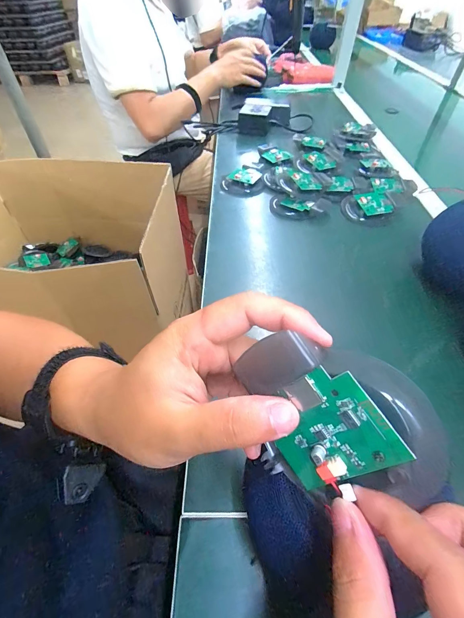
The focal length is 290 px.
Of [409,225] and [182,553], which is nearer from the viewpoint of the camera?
[182,553]

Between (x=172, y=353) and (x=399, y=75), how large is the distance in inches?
87.96

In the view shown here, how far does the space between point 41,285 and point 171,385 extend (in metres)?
0.465

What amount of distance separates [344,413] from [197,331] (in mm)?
83

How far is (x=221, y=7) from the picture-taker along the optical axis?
1645 mm

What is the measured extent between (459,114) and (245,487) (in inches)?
54.72

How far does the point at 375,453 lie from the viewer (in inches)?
5.20

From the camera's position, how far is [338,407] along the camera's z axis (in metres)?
0.137

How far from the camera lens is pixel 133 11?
0.775 m

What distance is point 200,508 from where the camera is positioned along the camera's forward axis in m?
0.247

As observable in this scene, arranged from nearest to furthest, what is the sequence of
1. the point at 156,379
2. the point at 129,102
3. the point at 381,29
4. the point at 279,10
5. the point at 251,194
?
the point at 156,379
the point at 251,194
the point at 129,102
the point at 279,10
the point at 381,29

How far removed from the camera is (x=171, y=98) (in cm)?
83.9

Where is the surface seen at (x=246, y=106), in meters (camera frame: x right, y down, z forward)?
(0.038, -0.539, 0.775)

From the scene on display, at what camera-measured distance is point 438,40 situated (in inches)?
56.76

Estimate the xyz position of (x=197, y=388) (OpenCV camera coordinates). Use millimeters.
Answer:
(-20, 45, 165)

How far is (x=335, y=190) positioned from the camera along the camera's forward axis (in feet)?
1.847

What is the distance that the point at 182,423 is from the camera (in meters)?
0.148

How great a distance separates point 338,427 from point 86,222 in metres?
0.960

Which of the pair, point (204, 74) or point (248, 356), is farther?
point (204, 74)

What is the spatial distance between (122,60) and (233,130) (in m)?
0.378

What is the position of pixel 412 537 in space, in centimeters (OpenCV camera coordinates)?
(6.8, 8.6, 10.9)

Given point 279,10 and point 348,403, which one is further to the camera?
point 279,10

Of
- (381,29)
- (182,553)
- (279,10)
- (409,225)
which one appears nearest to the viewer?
(182,553)
